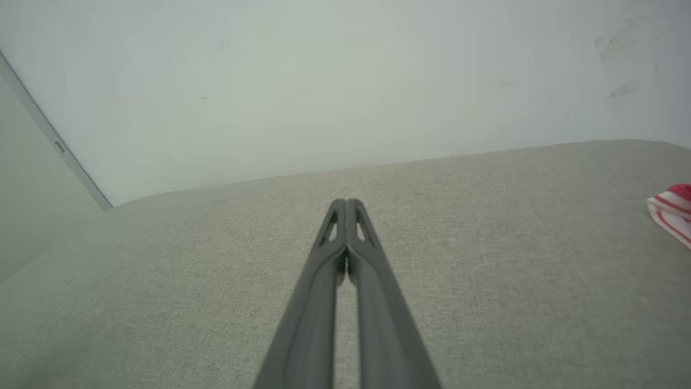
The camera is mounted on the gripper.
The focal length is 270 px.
Looking through the camera, the spot at pixel column 297, row 165 is about sixty-eight centimetres away.
Measured from the camera, the spot at pixel column 161, row 189 is eighty-three centimetres away.
As far as I can tell, the spot at pixel column 264, row 122 is sixty-four centimetres from the camera.
Looking through the camera, the spot at pixel column 466, row 33 is about forty-seven centimetres away.
